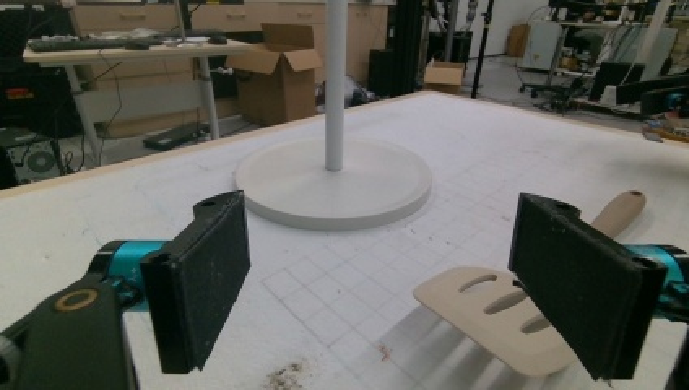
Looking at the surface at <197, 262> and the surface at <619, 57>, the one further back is the surface at <619, 57>.
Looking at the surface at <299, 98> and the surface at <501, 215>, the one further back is the surface at <299, 98>.
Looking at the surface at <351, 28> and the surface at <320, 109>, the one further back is the surface at <351, 28>.
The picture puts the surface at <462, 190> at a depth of 37 centimetres.
